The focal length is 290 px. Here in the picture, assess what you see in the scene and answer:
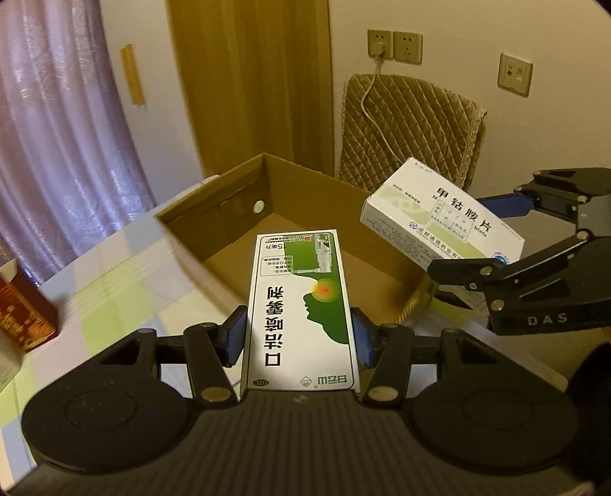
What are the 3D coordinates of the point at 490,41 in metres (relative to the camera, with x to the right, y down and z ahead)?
(0.442, -0.467, 0.419)

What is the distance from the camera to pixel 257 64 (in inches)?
24.01

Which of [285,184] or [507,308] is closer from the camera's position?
[507,308]

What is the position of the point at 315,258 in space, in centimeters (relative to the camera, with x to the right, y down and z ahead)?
(0.9, 0.9, 16.4)

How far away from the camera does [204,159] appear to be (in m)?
0.649

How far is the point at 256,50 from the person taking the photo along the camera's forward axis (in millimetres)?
585

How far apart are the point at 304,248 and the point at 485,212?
0.142 m

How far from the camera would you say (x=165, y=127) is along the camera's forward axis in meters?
0.711

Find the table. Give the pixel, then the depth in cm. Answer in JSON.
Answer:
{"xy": [126, 289], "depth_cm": 42.9}

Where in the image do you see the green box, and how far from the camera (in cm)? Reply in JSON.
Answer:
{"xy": [301, 305], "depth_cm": 14.2}

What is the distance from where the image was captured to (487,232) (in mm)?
175

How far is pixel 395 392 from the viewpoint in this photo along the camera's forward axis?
60 millimetres

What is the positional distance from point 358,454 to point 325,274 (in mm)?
116

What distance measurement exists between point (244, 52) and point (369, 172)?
1.655 ft

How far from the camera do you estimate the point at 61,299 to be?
16.13 inches

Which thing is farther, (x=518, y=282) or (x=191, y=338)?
(x=518, y=282)

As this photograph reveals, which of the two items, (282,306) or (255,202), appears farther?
(255,202)

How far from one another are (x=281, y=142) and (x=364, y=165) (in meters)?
0.262

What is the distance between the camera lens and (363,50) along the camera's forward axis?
68.0cm
